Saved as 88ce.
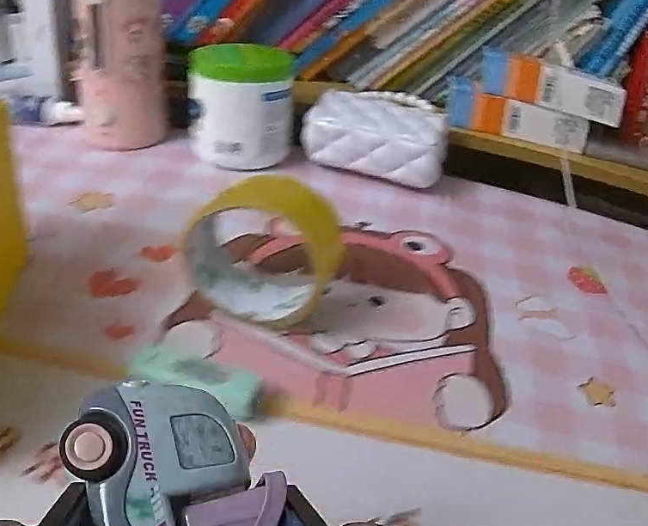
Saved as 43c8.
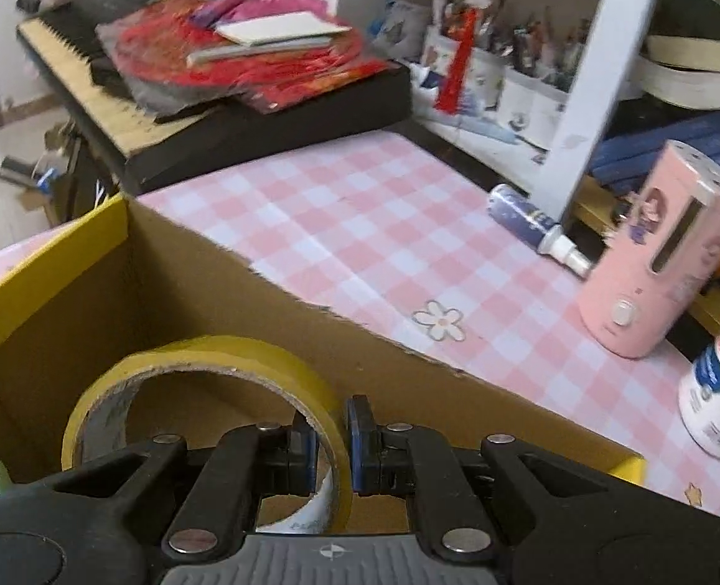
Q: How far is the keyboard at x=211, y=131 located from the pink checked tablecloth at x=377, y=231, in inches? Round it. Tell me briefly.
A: Roughly 7 inches.
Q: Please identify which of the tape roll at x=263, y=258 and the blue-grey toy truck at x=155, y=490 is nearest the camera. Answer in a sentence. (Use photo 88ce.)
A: It looks like the blue-grey toy truck is nearer.
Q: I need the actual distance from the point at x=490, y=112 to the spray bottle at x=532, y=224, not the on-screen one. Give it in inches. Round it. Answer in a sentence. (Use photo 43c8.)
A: It comes to 11 inches.
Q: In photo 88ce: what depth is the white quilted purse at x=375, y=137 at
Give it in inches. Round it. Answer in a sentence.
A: The camera is 22 inches from the white quilted purse at x=375, y=137.
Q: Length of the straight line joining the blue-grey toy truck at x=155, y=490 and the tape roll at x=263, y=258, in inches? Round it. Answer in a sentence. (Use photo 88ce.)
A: The distance is about 13 inches.
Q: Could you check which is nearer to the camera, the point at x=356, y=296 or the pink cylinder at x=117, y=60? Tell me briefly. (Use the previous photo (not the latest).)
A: Closer: the point at x=356, y=296
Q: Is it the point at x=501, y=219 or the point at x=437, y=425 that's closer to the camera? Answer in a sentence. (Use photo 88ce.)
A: The point at x=437, y=425 is in front.
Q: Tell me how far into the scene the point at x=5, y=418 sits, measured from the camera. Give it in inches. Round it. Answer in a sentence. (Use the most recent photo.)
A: It's roughly 6 inches from the lens.
